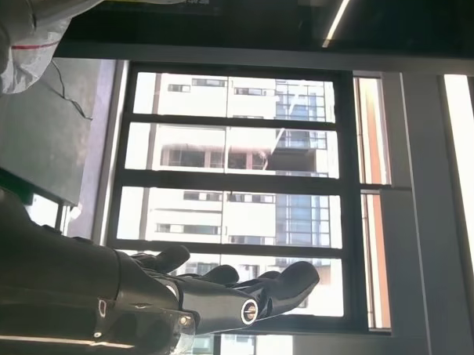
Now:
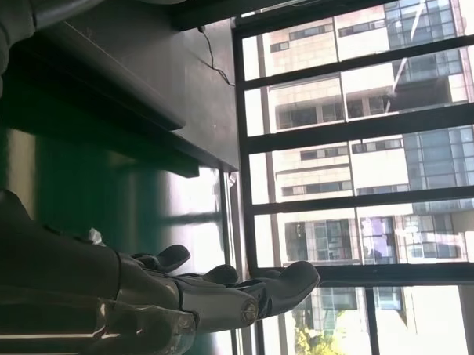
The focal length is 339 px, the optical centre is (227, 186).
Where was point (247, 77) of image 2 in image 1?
[136, 110]
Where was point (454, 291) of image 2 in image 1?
[289, 340]
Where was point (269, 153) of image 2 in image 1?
[146, 189]
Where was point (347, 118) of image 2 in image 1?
[226, 169]
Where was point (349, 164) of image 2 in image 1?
[220, 211]
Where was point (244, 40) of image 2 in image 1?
[141, 74]
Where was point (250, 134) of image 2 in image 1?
[128, 166]
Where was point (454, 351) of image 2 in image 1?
out of view
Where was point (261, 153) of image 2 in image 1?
[137, 187]
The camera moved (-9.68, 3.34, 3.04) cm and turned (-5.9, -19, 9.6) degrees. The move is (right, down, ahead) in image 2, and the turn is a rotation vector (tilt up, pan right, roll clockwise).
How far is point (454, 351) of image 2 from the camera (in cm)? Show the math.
In image 1: out of view, so can't triangulate
Estimated depth ≈ 227.0 cm
